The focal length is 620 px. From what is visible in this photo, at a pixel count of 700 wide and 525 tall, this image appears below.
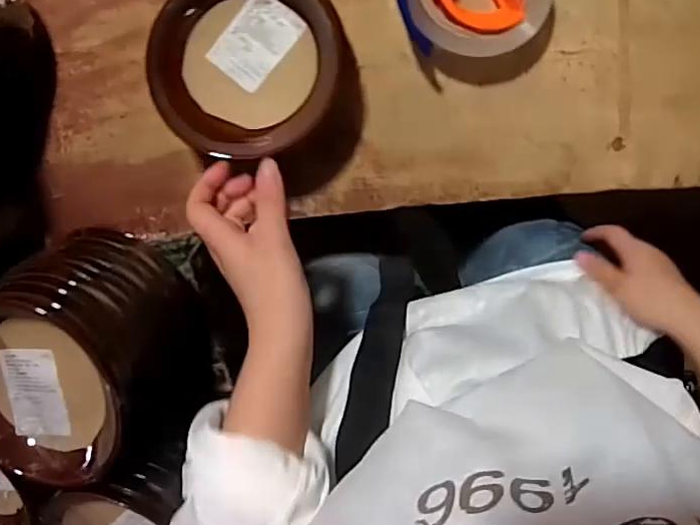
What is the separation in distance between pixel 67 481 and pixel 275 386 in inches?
6.65

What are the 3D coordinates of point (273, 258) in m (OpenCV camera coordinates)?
(-0.047, -0.003, 0.377)

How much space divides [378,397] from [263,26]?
28.2 cm

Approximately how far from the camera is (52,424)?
409 millimetres

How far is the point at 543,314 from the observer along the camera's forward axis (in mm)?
422

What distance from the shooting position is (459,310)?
1.506 feet

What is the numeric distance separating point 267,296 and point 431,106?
226mm

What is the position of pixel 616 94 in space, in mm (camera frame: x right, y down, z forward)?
(226, -146, 480)

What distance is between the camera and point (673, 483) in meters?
0.202

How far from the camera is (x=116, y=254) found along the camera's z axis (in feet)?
1.502

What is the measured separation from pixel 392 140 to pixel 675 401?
1.000ft

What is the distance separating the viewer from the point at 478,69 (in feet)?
1.584

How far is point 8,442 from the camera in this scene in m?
0.380

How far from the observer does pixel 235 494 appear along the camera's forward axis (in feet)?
1.115

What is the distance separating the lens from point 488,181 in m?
0.516

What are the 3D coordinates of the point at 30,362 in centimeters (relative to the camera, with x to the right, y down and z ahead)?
(-23.2, 6.9, 39.8)
